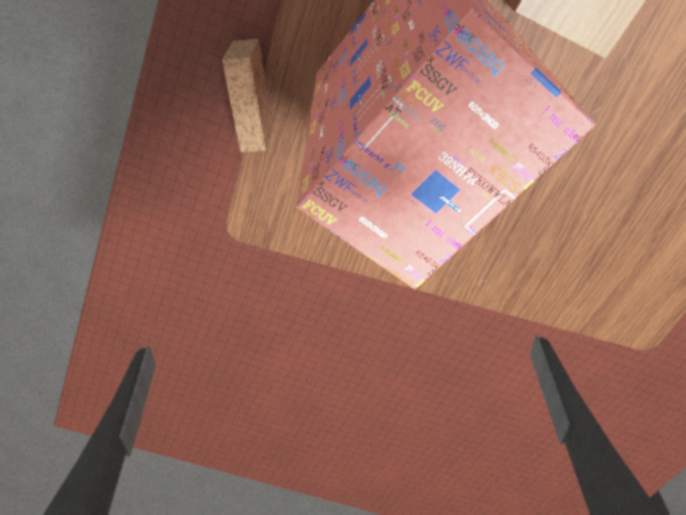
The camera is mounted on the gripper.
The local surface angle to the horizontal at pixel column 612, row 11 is 0 deg.
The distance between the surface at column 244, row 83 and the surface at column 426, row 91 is 6.6 inches.
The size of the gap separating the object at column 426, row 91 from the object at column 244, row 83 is 1.3 inches.
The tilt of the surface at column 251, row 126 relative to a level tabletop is 0 deg.
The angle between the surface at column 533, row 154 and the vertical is 90 deg.
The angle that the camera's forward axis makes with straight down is 34 deg.
